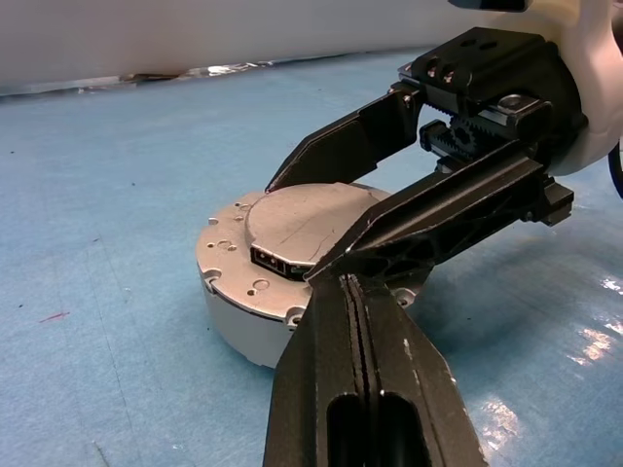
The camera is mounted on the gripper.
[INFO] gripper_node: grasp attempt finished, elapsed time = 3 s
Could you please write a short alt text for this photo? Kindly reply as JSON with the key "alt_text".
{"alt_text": "Black robot gripper fingers around a round, silver-grey metal part on a blue surface"}
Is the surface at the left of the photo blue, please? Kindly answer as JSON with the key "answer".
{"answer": "yes"}
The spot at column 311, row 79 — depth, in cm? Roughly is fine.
Approx. 54 cm.
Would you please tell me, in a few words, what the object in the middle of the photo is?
A round, silver-grey metal part
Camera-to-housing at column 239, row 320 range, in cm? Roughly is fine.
Approx. 12 cm.
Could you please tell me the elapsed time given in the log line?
The elapsed time given in the log line is 3 s.
